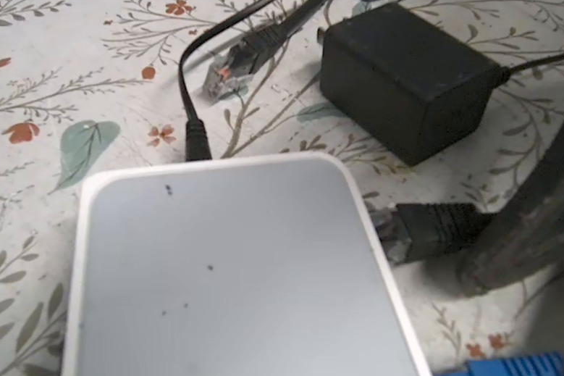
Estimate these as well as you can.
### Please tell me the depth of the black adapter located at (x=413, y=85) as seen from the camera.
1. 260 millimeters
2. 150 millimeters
2

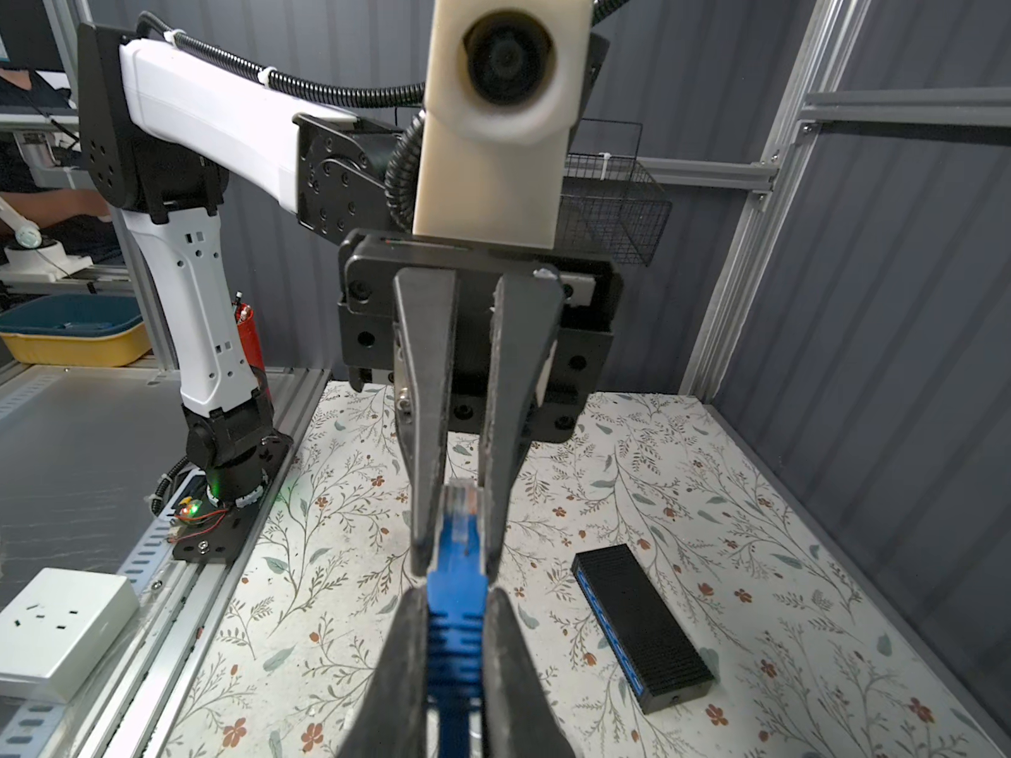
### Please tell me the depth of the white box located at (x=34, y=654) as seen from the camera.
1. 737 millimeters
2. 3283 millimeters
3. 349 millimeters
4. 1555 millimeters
3

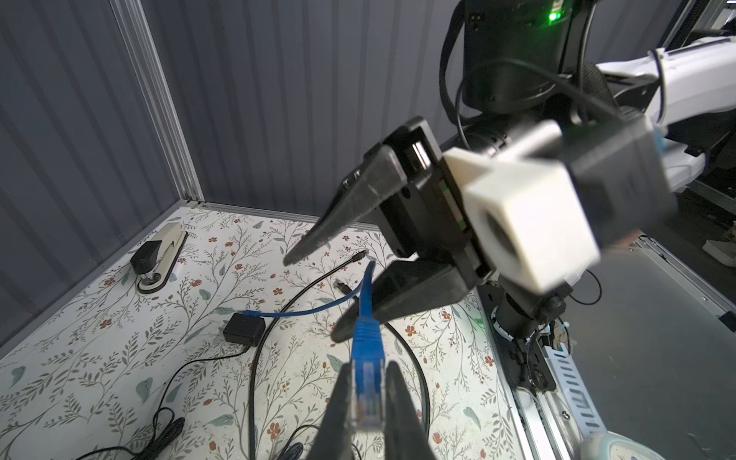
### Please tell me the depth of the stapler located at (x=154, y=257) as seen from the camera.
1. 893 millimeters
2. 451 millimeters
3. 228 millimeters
2

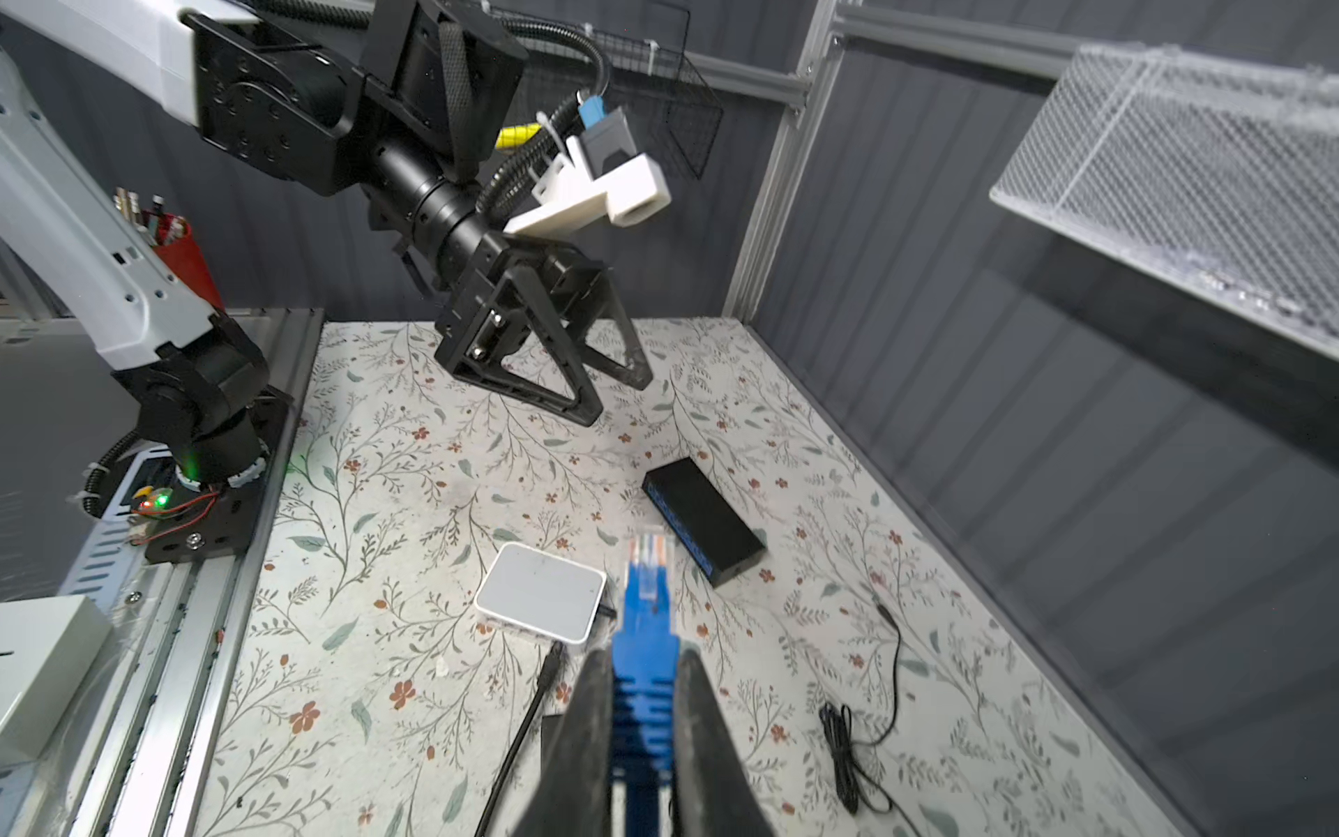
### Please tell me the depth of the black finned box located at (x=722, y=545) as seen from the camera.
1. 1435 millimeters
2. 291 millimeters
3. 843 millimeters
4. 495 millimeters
4

